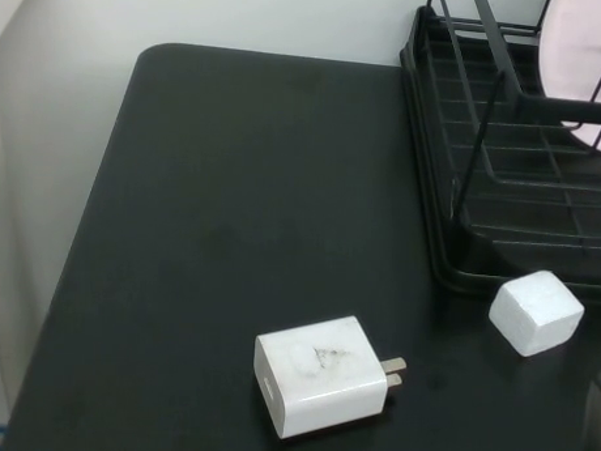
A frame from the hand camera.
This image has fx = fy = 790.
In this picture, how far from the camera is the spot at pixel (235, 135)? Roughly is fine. 58 centimetres
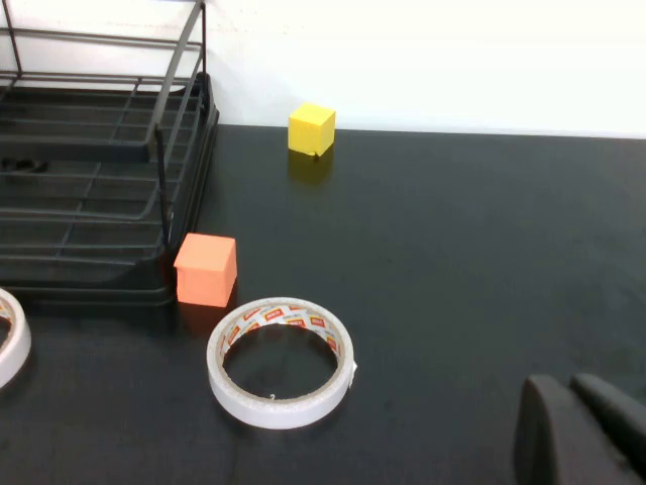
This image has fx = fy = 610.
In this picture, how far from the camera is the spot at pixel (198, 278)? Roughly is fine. 43 centimetres
